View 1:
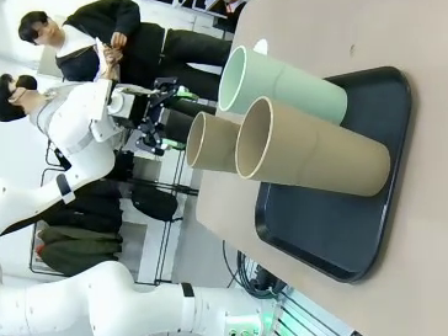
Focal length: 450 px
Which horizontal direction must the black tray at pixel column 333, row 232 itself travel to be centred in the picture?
left
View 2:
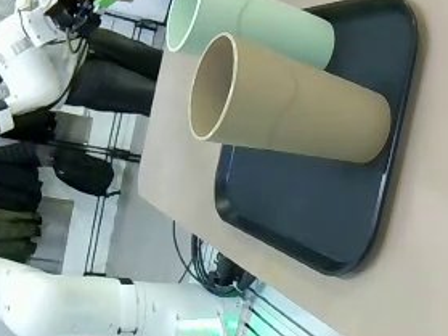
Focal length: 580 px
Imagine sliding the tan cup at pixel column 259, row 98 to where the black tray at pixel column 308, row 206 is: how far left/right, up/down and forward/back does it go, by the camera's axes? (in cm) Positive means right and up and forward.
[5.6, -7.7, 16.7]
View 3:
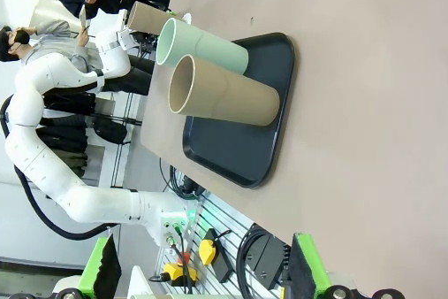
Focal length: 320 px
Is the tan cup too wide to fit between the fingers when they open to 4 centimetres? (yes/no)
yes
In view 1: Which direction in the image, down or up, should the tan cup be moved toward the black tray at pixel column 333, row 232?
down
